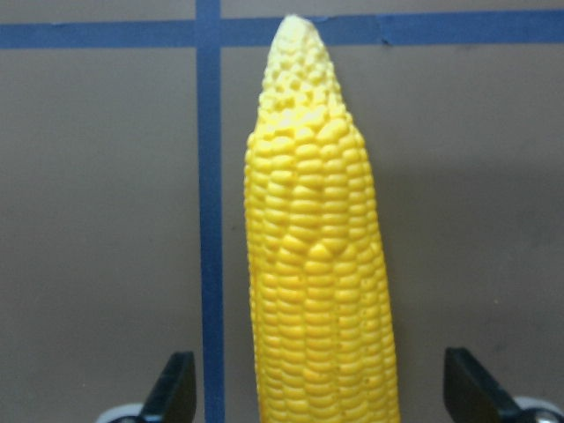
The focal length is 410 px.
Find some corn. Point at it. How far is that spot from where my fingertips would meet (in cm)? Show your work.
Where the fingertips would meet: pixel (315, 359), depth ≈ 16.0 cm
Corn: pixel (322, 319), depth ≈ 11.8 cm
Ahead = object depth - fingertip depth = 11.8 - 16.0 = -4.2 cm
Right of the fingertips ≈ -0.1 cm
Down from the fingertips ≈ -2.7 cm
Total distance = √(ahead² + right² + down²) = √((-4.2)² + (-0.1)² + (-2.7)²) = 5.0 cm
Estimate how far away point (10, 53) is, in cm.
17.3
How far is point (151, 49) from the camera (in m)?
0.159
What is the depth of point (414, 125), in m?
0.145
